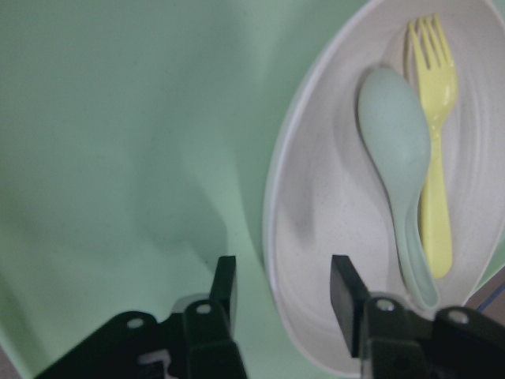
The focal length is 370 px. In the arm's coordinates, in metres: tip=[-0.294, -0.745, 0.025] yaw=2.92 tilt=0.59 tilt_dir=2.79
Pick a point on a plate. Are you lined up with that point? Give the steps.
Plate: pixel (316, 206)
Spot straight below the gripper: (260, 260)
Gap right in the picture ≈ 0.032 m
Gap up in the picture ≈ 0.022 m
Picture right, in the arm's axes = (cos(yaw), sin(yaw)) = (cos(2.92), sin(2.92)) = (-0.976, 0.220)
Picture up, in the arm's axes = (-sin(yaw), cos(yaw)) = (-0.220, -0.976)
Move = gap right × picture right + gap up × picture up = 0.032 × (-0.976, 0.220) + 0.022 × (-0.220, -0.976) = (-0.036, -0.014) m
Target = tip + move = (-0.294, -0.745) + (-0.036, -0.014) = (-0.330, -0.759) m
Length of the move = √((-0.036)² + (-0.014)²) = 0.039 m
Lined up (within 0.02 m)? 0.039 ≥ 0.02, so no
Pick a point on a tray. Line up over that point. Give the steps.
Tray: pixel (118, 157)
Spot straight below the gripper: (260, 260)
Gap right in the picture ≈ -0.058 m
Gap up in the picture ≈ 0.057 m
Picture right, in the arm's axes = (cos(yaw), sin(yaw)) = (cos(2.92), sin(2.92)) = (-0.976, 0.220)
Picture up, in the arm's axes = (-sin(yaw), cos(yaw)) = (-0.220, -0.976)
Move = gap right × picture right + gap up × picture up = -0.058 × (-0.976, 0.220) + 0.057 × (-0.220, -0.976) = (0.044, -0.068) m
Target = tip + move = (-0.294, -0.745) + (0.044, -0.068) = (-0.250, -0.813) m
Length of the move = √(0.044² + (-0.068)²) = 0.081 m
Lined up before moving (within 0.02 m)? 0.081 ≥ 0.02, so no
